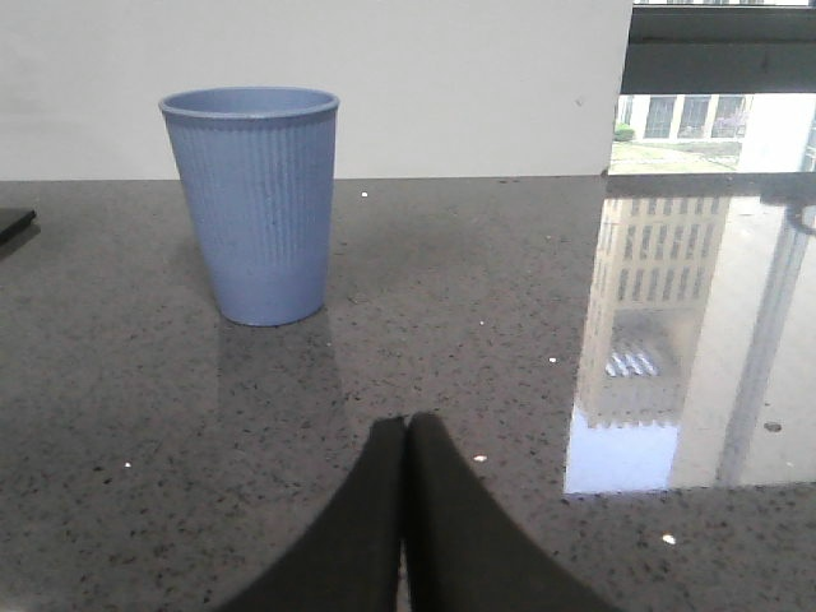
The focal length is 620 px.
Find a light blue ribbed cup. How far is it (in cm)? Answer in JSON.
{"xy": [253, 147], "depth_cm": 26.3}
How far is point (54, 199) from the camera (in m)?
0.501
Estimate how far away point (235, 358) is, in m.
0.290
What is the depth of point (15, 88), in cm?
51.3
